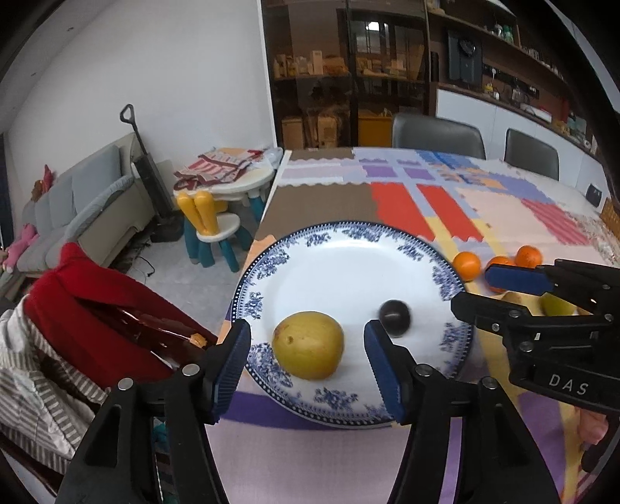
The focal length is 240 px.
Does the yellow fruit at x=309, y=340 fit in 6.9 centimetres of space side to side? Yes
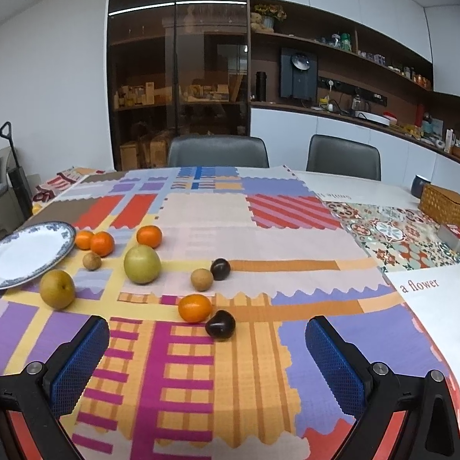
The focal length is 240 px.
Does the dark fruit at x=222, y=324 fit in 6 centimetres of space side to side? Yes
